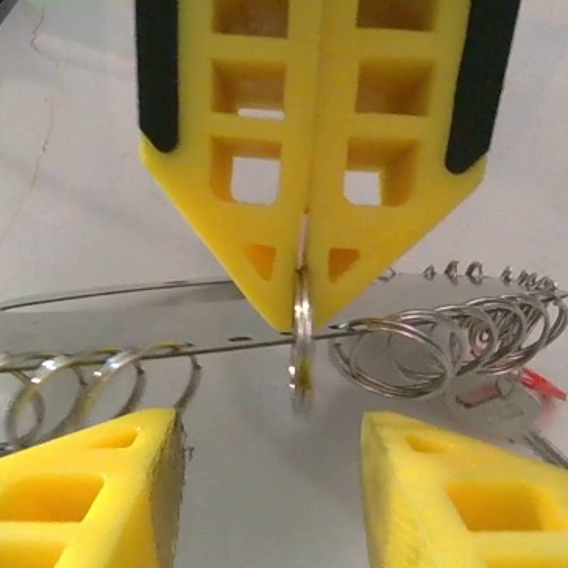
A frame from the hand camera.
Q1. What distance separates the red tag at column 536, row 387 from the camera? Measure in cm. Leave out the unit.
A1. 20.5

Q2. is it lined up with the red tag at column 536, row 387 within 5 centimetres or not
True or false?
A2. false

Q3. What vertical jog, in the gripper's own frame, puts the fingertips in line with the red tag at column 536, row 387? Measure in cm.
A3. down 7.0

